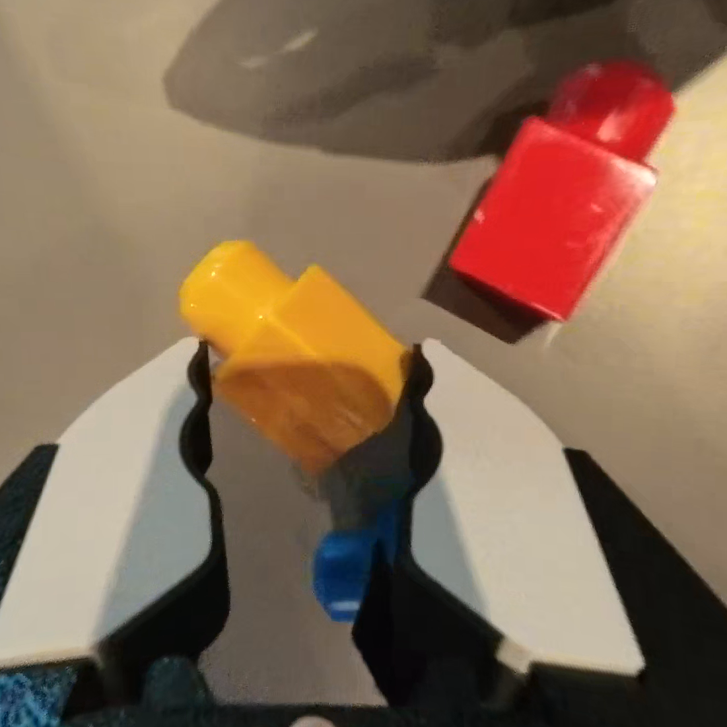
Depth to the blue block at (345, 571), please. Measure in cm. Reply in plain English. The blue block at (345, 571) has a depth from the camera of 15.4 cm.
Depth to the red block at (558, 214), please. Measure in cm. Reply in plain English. The red block at (558, 214) has a depth from the camera of 13.1 cm.
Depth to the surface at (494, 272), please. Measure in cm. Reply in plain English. The surface at (494, 272) has a depth from the camera of 13.5 cm.
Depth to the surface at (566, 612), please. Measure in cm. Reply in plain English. The surface at (566, 612) has a depth from the camera of 6.8 cm.
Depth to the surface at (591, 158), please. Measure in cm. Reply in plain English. The surface at (591, 158) has a depth from the camera of 12.9 cm.
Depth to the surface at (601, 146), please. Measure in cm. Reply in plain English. The surface at (601, 146) has a depth from the camera of 12.9 cm.
